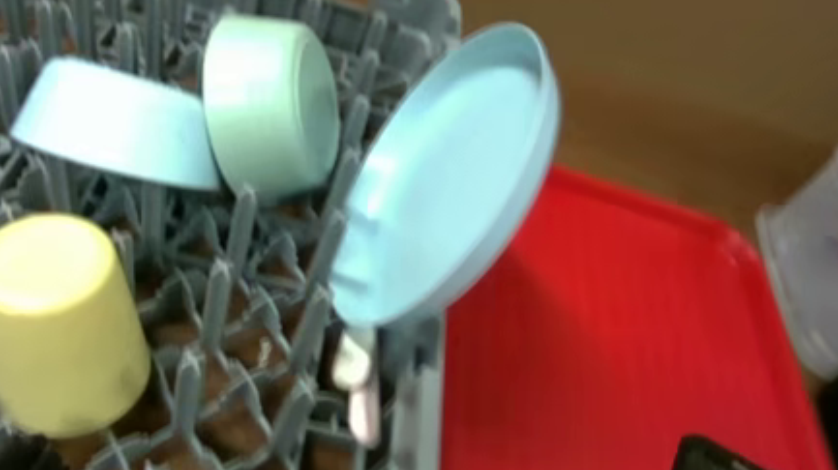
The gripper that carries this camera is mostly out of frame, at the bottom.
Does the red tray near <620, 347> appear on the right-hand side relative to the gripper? Yes
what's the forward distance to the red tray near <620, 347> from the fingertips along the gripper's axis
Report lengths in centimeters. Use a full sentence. The forward distance from the fingertips along the gripper's pointing direction to the red tray near <620, 347> is 31.7 cm.
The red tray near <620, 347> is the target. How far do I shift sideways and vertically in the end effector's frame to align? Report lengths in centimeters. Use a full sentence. Move the gripper 18.8 cm to the right and 20.2 cm down.
